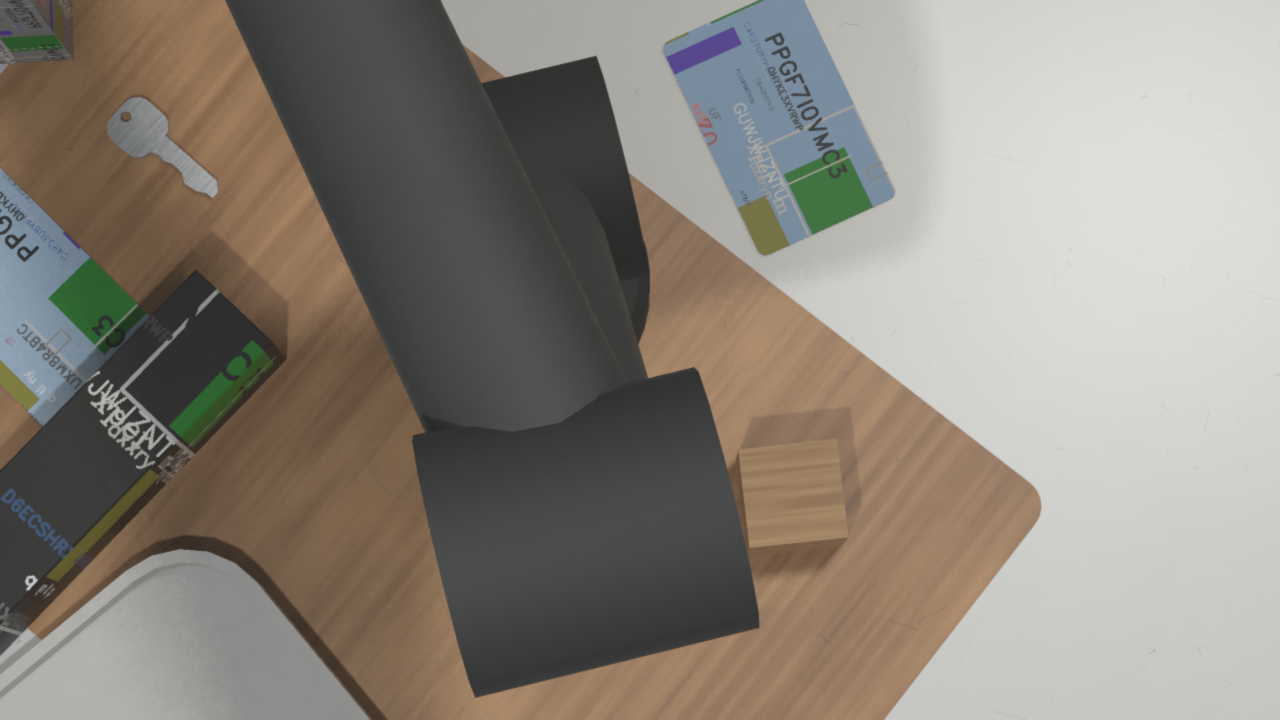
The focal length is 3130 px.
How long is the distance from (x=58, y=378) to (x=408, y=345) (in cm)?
34.0

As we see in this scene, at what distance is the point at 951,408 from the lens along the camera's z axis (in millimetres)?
1106

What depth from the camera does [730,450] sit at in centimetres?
110.3

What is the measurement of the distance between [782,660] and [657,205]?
0.168 metres

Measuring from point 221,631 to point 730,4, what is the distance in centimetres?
28.8

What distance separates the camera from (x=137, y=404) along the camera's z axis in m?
1.064

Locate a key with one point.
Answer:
(156, 141)

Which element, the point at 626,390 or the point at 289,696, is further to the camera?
the point at 289,696

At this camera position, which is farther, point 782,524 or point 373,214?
point 782,524

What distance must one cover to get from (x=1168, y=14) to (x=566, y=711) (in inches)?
13.01

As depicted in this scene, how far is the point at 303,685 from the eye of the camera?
1088mm

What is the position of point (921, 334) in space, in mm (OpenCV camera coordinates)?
(100, -9, 1110)

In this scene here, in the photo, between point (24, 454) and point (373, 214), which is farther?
point (24, 454)

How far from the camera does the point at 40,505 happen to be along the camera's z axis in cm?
105.8

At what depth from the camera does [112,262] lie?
1.114 metres

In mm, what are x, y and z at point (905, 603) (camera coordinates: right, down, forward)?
(93, 85, 1095)

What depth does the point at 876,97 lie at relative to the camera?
112.3 cm

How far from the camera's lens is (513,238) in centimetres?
80.0
